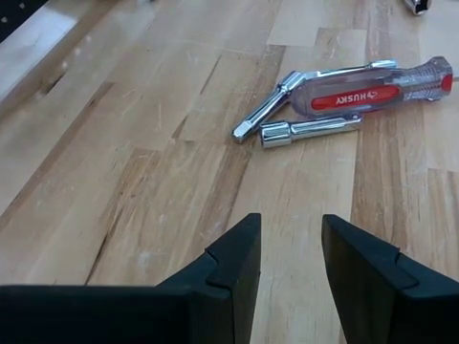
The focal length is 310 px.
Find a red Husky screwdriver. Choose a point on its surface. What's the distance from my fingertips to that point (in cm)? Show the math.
Where the fingertips would meet: pixel (291, 229), depth ≈ 11.0 cm
Red Husky screwdriver: pixel (365, 91), depth ≈ 20.5 cm
Forward = object depth - fingertip depth = 20.5 - 11.0 = 9.5 cm
Right of the fingertips ≈ 5.8 cm
Down from the fingertips ≈ -7.5 cm
Distance = √(forward² + right² + down²) = √(9.5² + 5.8² + (-7.5)²) = 13.4 cm
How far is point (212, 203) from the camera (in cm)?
19.3
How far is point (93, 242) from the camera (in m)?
0.185
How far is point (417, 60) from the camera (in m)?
0.252
